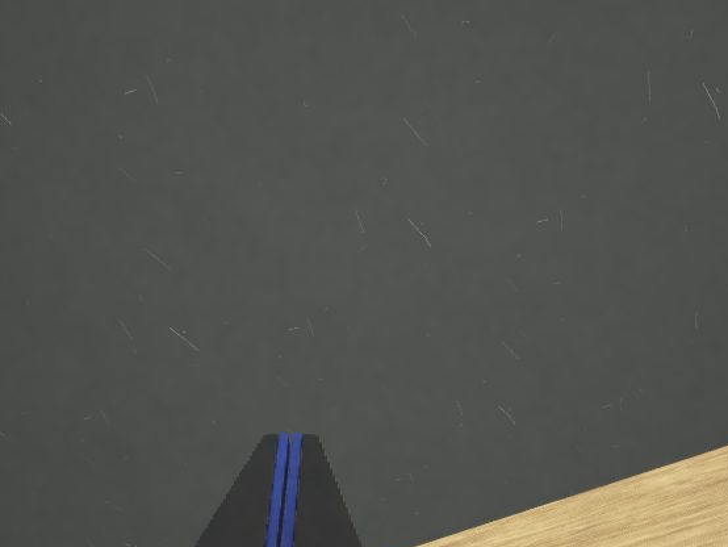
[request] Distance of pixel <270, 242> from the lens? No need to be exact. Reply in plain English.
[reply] 336 mm from the camera.
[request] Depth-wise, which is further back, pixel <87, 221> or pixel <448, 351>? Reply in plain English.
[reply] Pixel <448, 351>, it's more distant.
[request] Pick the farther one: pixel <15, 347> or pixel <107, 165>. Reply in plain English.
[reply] Pixel <15, 347> is more distant.
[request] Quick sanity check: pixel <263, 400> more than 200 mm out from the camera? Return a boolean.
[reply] true
